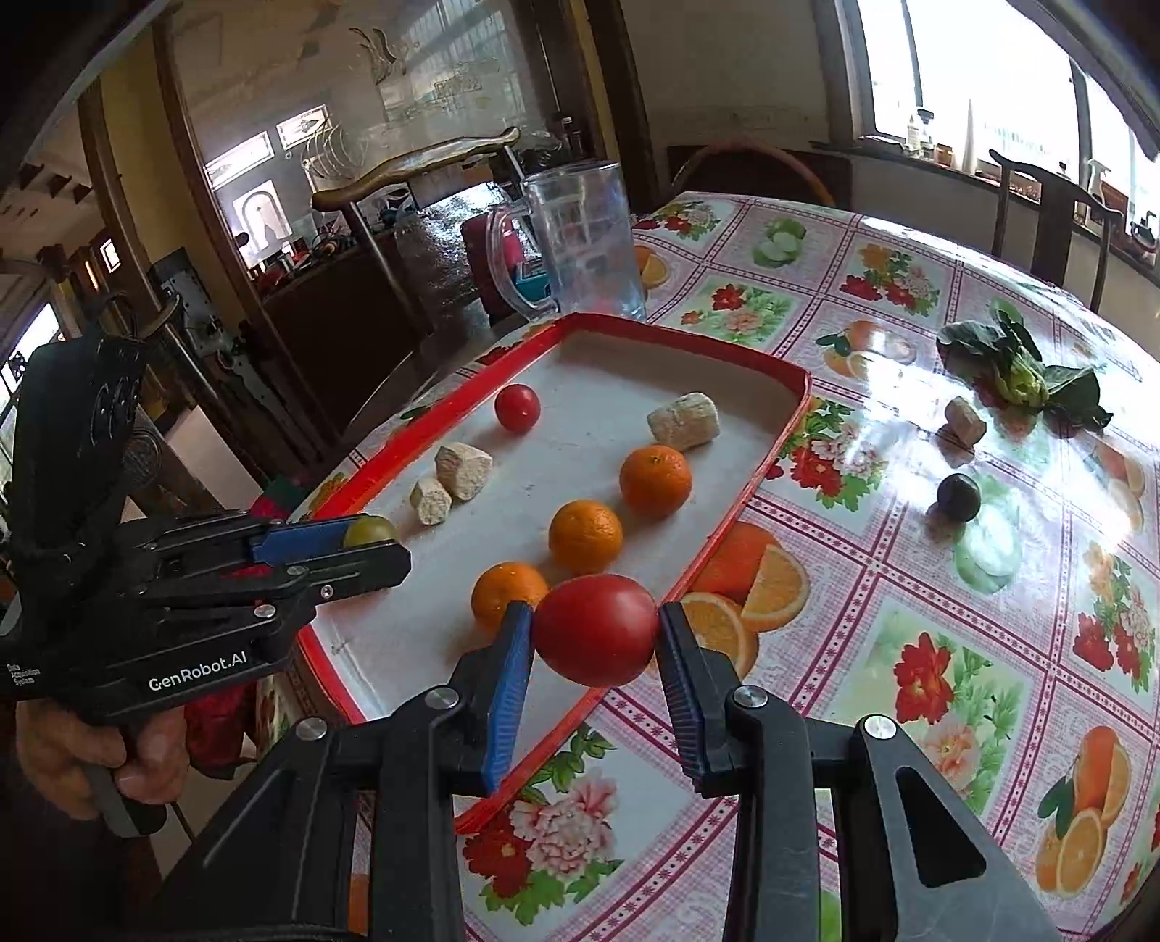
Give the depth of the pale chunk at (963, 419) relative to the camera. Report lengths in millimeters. Somewhere near 203 millimeters.
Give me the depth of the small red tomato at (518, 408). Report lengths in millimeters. Its depth is about 279 millimeters.
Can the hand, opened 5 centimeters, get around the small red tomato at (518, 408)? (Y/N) Y.
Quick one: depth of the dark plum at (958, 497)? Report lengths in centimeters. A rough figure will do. Looks like 17 centimeters.
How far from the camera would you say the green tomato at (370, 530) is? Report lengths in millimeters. Around 164 millimeters.
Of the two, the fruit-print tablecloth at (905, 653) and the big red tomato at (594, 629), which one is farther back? The fruit-print tablecloth is farther.
